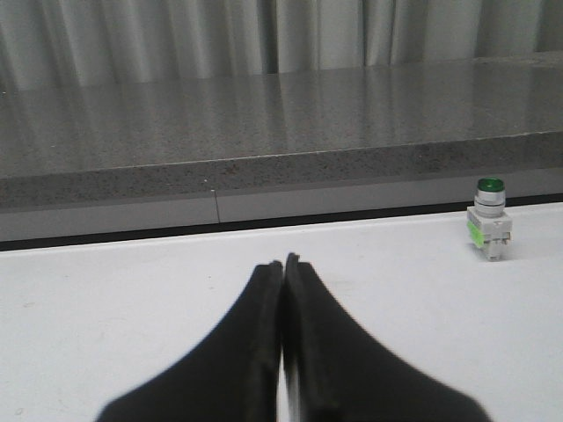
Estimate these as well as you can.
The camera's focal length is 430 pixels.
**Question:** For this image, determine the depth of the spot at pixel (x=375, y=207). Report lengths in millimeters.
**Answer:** 548 millimeters

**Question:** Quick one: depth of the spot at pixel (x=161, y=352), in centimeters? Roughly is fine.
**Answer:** 36 centimeters

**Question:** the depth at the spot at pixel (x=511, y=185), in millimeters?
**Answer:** 543 millimeters

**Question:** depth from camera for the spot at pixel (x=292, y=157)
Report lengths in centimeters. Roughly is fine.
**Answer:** 50 centimeters

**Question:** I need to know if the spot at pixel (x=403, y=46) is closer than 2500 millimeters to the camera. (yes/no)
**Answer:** Yes

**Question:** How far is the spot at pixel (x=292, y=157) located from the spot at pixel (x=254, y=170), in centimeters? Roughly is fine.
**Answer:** 5 centimeters

